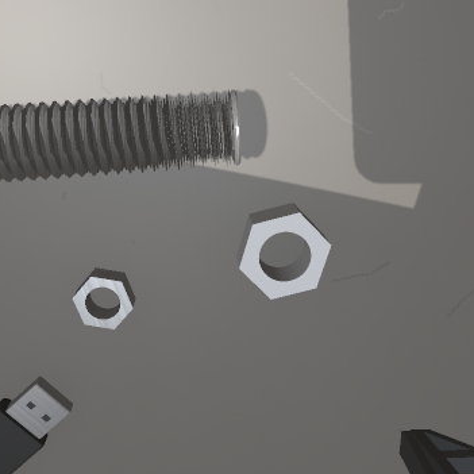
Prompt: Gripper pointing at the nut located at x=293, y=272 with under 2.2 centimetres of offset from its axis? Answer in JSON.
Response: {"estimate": false}

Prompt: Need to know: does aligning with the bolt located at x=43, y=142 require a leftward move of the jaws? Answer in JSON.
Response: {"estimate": true}

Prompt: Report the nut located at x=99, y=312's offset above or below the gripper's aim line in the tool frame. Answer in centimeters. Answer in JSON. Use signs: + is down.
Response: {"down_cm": -0.9}

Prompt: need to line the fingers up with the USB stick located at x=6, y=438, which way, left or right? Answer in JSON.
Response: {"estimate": "left"}

